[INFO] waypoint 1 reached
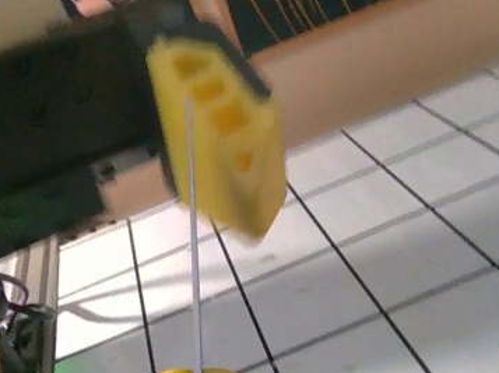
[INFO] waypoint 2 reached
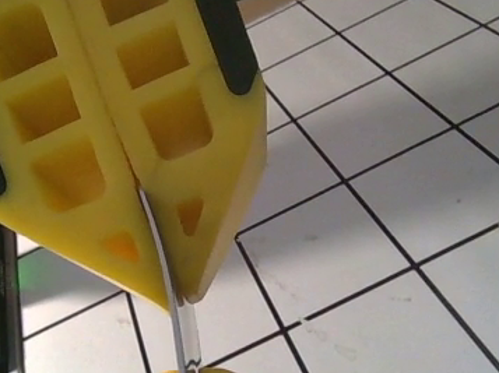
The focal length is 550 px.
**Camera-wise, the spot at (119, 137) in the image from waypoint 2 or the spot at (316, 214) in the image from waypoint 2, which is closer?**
the spot at (119, 137) in the image from waypoint 2

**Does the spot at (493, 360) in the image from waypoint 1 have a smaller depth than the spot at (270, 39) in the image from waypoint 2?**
yes

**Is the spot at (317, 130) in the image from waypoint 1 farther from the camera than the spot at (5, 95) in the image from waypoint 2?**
yes

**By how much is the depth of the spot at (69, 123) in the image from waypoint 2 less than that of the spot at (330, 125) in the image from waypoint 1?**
66.0 centimeters

